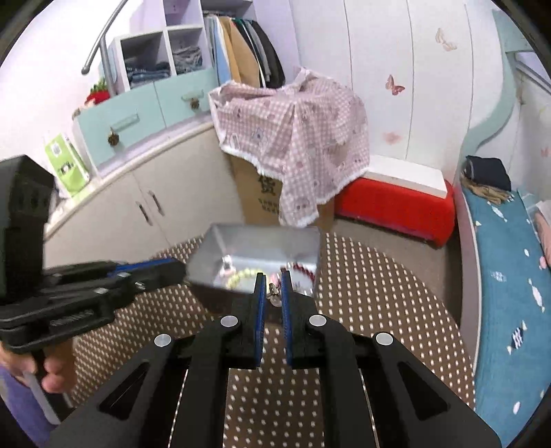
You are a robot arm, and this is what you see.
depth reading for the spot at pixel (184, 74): 29.9 in
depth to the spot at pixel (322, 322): 3.0 in
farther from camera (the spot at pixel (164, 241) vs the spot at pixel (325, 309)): The spot at pixel (164, 241)
